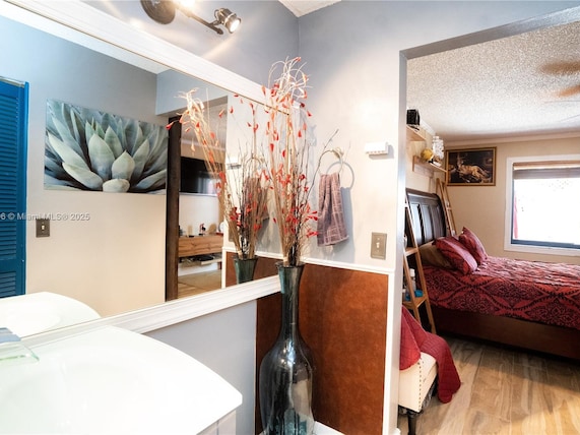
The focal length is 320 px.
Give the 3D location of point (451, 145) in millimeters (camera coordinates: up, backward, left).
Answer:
(1221, -5473, -2747)

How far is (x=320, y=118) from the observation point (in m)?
1.86

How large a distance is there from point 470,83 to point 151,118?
113 inches

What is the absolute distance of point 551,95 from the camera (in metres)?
3.17

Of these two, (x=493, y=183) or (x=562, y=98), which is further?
(x=493, y=183)

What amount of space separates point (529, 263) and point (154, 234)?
4.45 metres

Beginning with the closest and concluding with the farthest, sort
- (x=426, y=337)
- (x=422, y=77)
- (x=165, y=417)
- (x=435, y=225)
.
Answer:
(x=165, y=417) → (x=426, y=337) → (x=422, y=77) → (x=435, y=225)

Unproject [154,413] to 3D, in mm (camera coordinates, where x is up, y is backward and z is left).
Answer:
(-395, -637, 273)

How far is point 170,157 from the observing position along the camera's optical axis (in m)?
1.34

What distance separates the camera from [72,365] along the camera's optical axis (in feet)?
2.56

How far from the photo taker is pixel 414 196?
11.6ft

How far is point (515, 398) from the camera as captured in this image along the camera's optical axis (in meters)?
2.35

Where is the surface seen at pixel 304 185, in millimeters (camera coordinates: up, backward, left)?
(184, -1827, -80)

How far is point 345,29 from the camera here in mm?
1753

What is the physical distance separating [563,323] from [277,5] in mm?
3263

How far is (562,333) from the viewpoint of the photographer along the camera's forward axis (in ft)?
9.00

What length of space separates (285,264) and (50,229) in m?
1.01

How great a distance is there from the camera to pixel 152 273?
127 centimetres

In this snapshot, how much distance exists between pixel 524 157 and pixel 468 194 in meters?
0.93

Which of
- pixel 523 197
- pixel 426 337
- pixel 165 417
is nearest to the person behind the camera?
pixel 165 417

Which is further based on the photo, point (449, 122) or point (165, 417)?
point (449, 122)

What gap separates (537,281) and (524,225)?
2633 millimetres

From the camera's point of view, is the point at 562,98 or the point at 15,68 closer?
the point at 15,68
